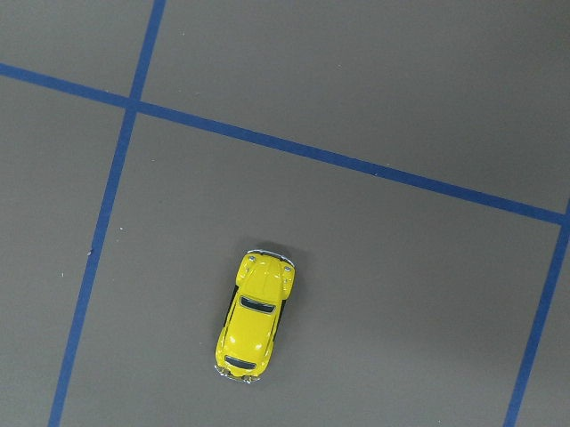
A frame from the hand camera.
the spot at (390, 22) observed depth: 36.1 cm.
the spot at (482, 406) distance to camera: 37.6 cm.
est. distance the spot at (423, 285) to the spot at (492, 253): 6.7 cm.
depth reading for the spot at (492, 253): 37.0 cm.
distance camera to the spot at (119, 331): 37.6 cm.
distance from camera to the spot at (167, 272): 37.3 cm.
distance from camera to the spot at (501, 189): 36.7 cm.
